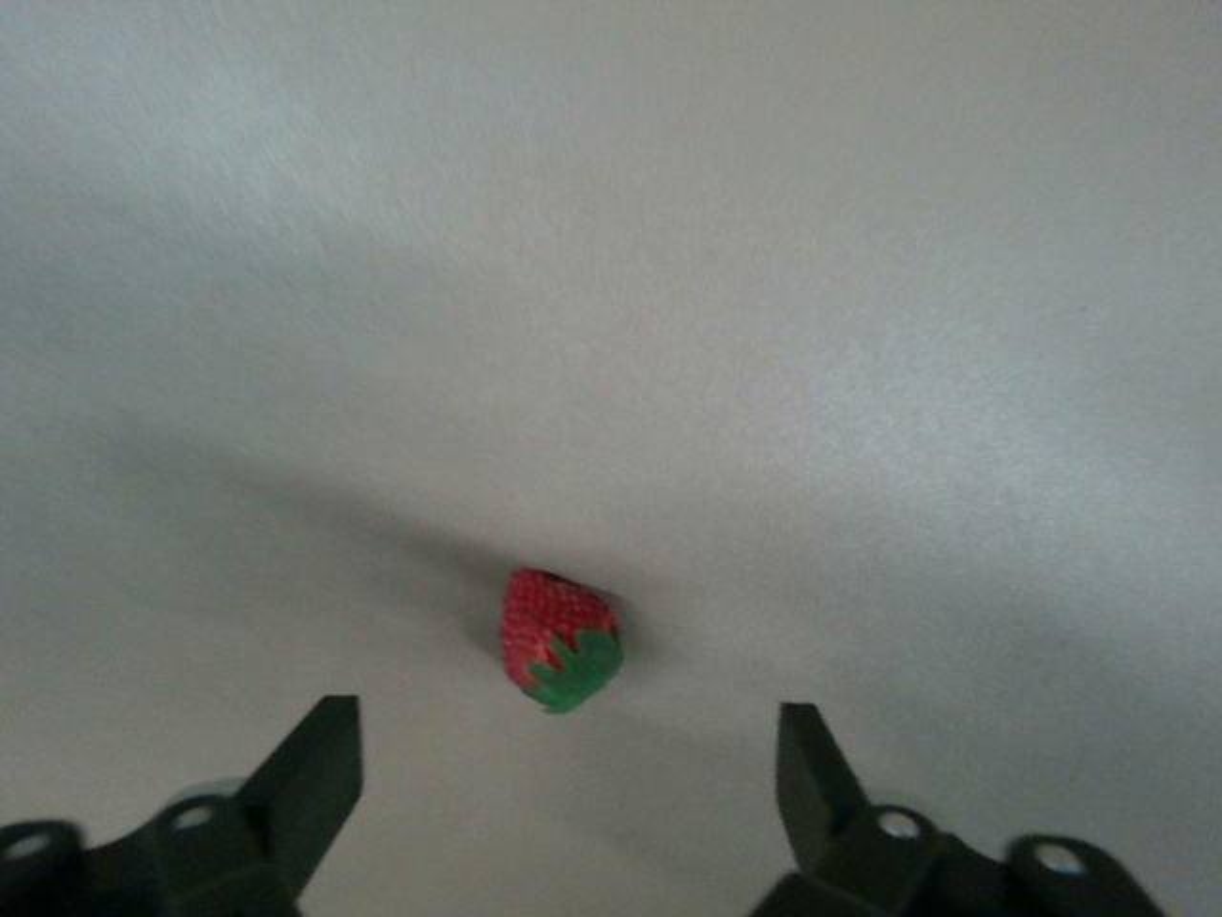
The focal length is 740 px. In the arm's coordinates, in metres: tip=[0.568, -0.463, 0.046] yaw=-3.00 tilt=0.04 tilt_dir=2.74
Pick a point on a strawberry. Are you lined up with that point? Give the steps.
Strawberry: at (558, 629)
Spot straight below the gripper: (573, 695)
Error right in the image: about -0.004 m
Error up in the image: about 0.018 m
Image right, in the arm's axes = (cos(yaw), sin(yaw)) = (cos(-3.00), sin(-3.00)) = (-0.990, -0.141)
Image up, in the arm's axes = (-sin(yaw), cos(yaw)) = (0.141, -0.990)
Move = error right * image right + error up * image up = -0.004 * (-0.990, -0.141) + 0.018 * (0.141, -0.990) = (0.006, -0.017) m
New position = tip + move = (0.568, -0.463) + (0.006, -0.017) = (0.574, -0.480) m
Length of the move = sqrt(0.006^2 + (-0.017)^2) = 0.018 m
Lined up (within 0.02 m)? 0.018 < 0.02, so yes
